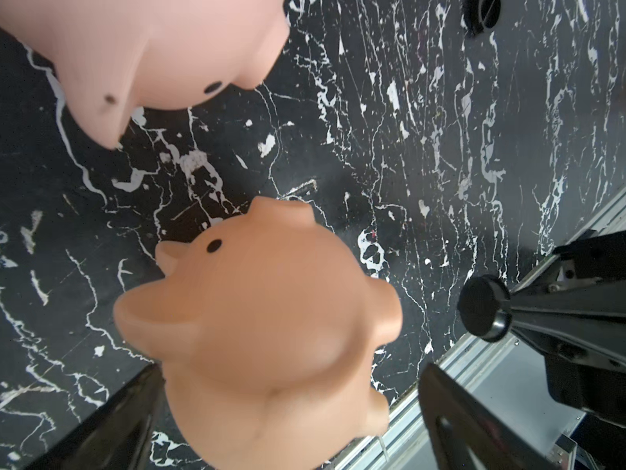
approach-axis distance from the gripper tips to the tan-pink bank located at (264, 320) (cm) ... 1
the tan-pink bank located at (264, 320) horizontal side vs hand ... left
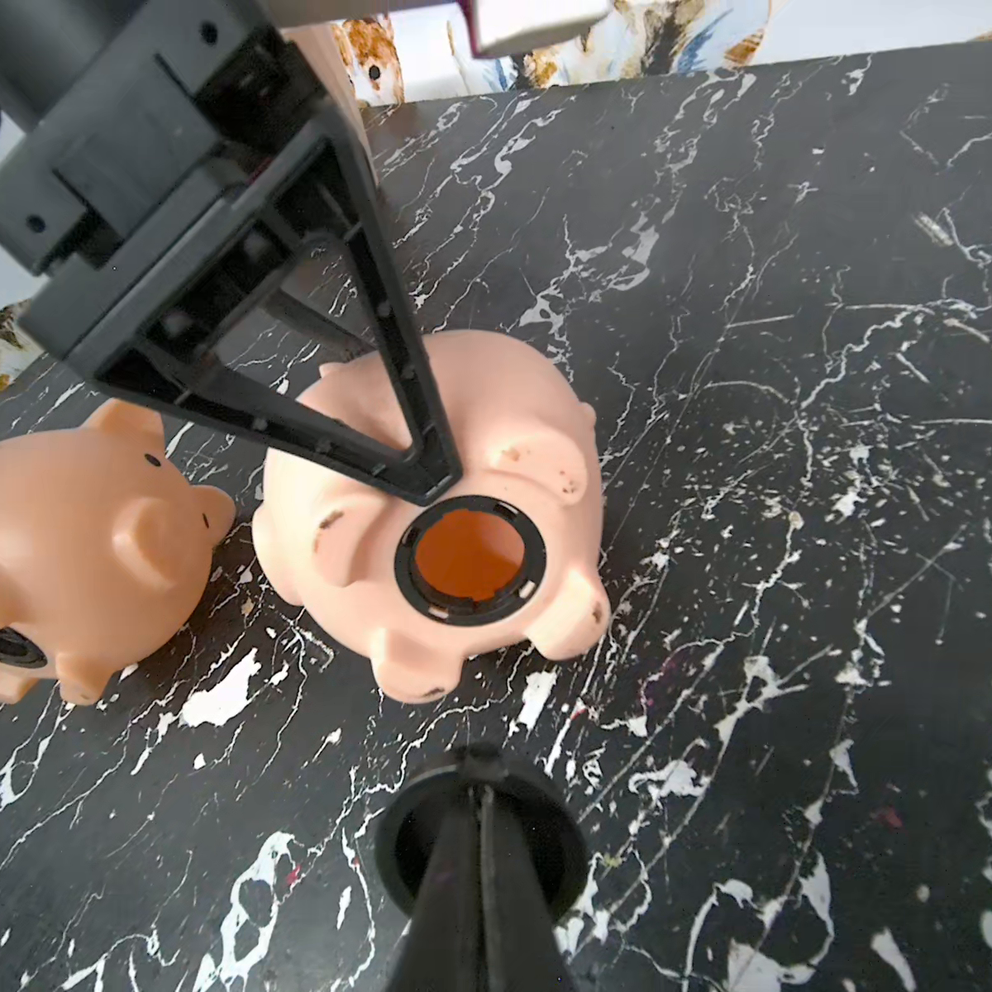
approach-axis distance from the gripper tips to the pale piggy bank located at (48, 552) (cm) ... 12
the pale piggy bank located at (48, 552) horizontal side vs hand ... left
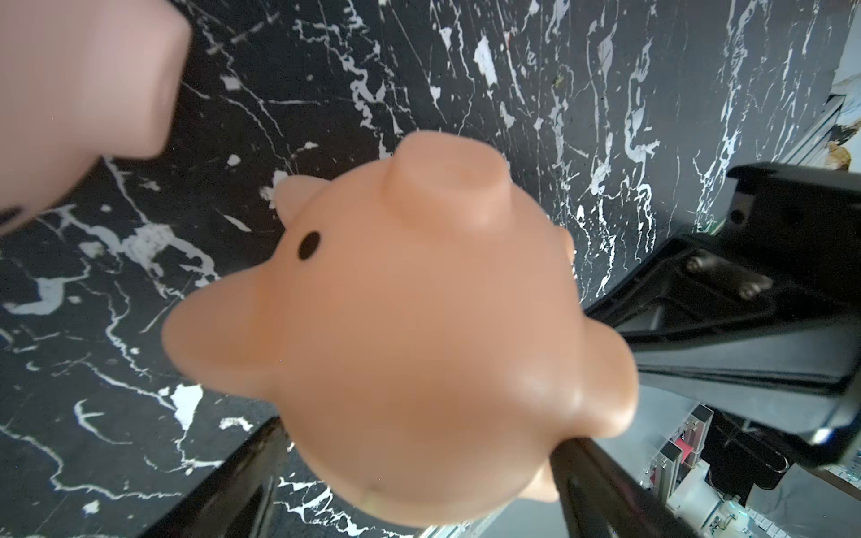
the tan-pink bank located at (494, 353) horizontal side vs hand ... right
